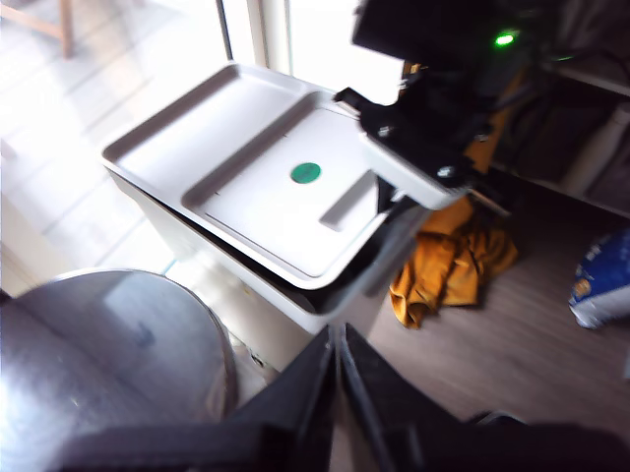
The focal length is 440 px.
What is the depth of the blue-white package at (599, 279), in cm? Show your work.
True span: about 22.6 cm
Edges: (599, 240), (599, 325)
Apparent span = 325 - 240 = 85 px
Depth = focal length * true span / apparent span = 440 * 22.6 / 85 = 117.0 cm
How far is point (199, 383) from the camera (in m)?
0.421
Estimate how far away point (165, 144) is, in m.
0.577
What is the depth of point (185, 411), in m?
0.406
